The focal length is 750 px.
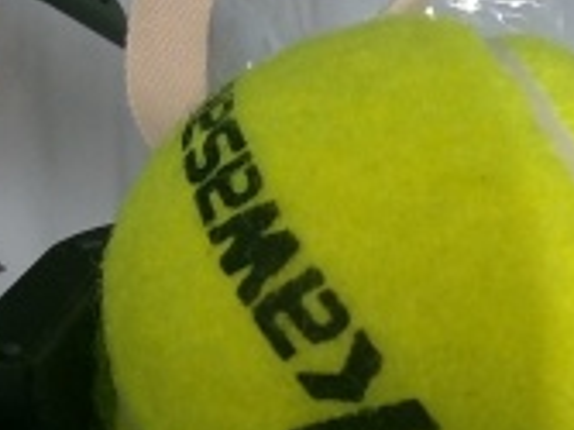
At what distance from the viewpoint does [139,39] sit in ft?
0.676

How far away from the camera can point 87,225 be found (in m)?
0.344

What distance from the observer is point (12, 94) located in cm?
35.8

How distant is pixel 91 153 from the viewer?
350mm

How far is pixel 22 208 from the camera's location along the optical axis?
0.348 m

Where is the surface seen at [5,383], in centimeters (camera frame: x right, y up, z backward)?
(-2.5, -1.5, -6.9)

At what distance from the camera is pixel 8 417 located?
69 millimetres

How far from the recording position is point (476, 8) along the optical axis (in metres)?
0.352

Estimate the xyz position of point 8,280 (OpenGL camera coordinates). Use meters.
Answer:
(-0.123, -0.030, -0.341)

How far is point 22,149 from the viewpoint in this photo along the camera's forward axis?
353 millimetres

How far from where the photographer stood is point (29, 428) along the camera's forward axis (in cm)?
6.9
